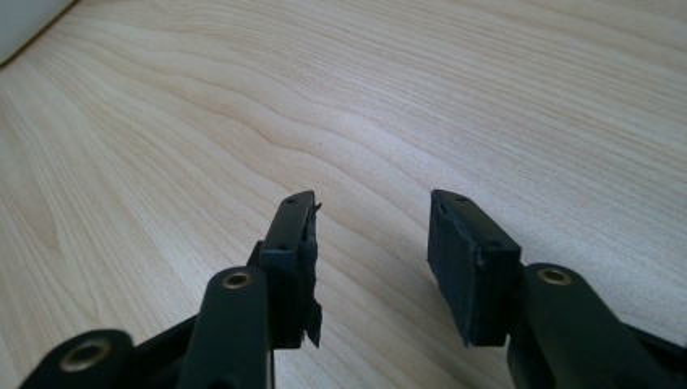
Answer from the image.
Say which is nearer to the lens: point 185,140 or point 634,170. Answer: point 634,170
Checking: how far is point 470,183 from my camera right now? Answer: 13.1 centimetres
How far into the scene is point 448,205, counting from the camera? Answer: 8.8 centimetres
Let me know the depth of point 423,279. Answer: 12.1 centimetres
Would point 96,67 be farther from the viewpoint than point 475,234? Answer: yep
